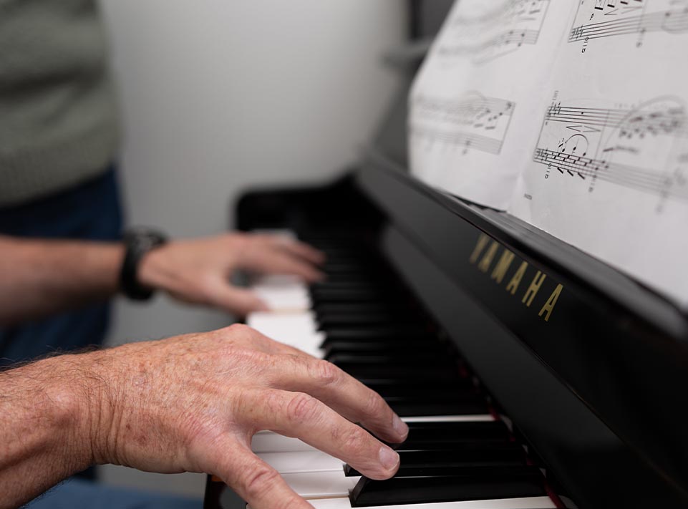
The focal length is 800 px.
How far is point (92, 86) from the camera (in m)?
0.761
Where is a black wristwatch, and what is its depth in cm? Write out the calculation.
Pixel: (134, 258)
Edge pixels: (130, 298), (144, 228)
Apparent span = √((144 - 130)² + (298 - 228)²) = 71 px
Real span ≈ 6.1 cm
Distance from the camera = focal length · real span / apparent span = 800 · 6.1 / 71 = 68.7 cm
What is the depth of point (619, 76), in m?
0.368
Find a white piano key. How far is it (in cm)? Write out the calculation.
Pixel: (303, 462)
Edge pixels: (258, 456), (344, 464)
Apparent span = √((344 - 258)² + (464 - 456)²) = 86 px
Real span ≈ 4.2 cm
Distance from the camera = focal length · real span / apparent span = 800 · 4.2 / 86 = 39.1 cm
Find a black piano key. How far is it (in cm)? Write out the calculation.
Pixel: (454, 459)
Edge pixels: (345, 470), (524, 452)
Apparent span = √((524 - 345)² + (470 - 452)²) = 180 px
Real span ≈ 8.8 cm
Distance from the camera = focal length · real span / apparent span = 800 · 8.8 / 180 = 39.1 cm
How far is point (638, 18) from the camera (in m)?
0.366
